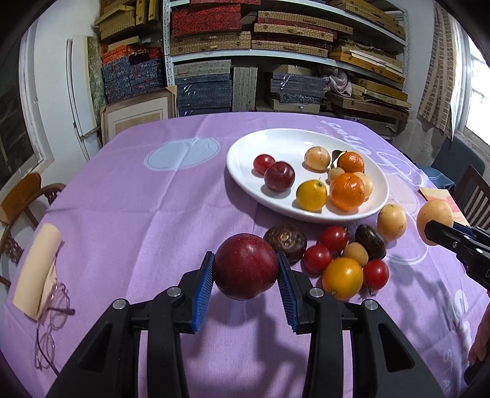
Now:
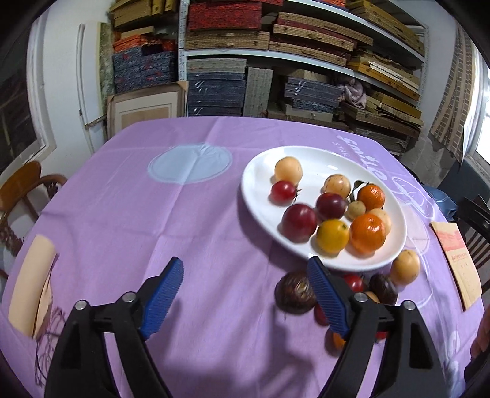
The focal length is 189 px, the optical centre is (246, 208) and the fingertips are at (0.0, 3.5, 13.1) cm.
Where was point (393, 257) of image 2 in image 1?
[376, 210]
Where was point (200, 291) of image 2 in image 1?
[192, 251]
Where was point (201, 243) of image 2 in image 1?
[193, 212]
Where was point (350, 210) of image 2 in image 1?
[330, 176]
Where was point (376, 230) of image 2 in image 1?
[354, 186]
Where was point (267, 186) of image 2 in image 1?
[251, 162]
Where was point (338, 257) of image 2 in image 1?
[320, 215]
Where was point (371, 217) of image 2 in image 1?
[348, 175]
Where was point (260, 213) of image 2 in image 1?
[245, 181]
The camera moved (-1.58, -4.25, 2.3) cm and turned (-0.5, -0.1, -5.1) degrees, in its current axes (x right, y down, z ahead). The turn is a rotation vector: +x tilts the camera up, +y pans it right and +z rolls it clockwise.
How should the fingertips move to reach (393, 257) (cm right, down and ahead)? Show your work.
Same point in image 1: (376, 210)
Lens distortion: too large to triangulate
Depth by eye ≈ 16.1 cm
Right of the camera ≈ 16.8 cm
Down from the camera ≈ 5.6 cm
From the fingertips = (right, down, depth) − fingertips = (16.8, 5.6, 16.1) − (0.0, 3.5, 13.1) = (16.8, 2.1, 3.0) cm
Would closing now pinch that exact spot? no
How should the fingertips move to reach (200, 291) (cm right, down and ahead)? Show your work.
Same point in image 1: (192, 251)
Lens distortion: too large to triangulate
Depth by eye ≈ 16.8 cm
Right of the camera ≈ -4.5 cm
Down from the camera ≈ 8.2 cm
From the fingertips = (right, down, depth) − fingertips = (-4.5, 8.2, 16.8) − (0.0, 3.5, 13.1) = (-4.5, 4.7, 3.7) cm
Would closing now pinch that exact spot? no
